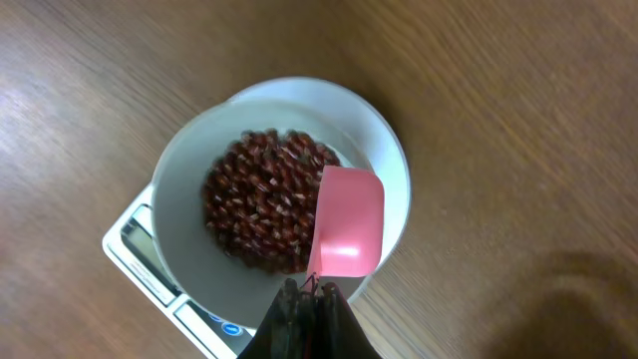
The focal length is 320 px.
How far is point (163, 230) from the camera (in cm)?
17.1
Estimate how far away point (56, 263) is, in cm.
27.3
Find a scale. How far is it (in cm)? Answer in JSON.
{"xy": [220, 338], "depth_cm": 24.8}
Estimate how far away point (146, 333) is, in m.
0.27
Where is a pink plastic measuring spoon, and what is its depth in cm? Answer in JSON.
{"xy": [349, 218], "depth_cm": 11.0}
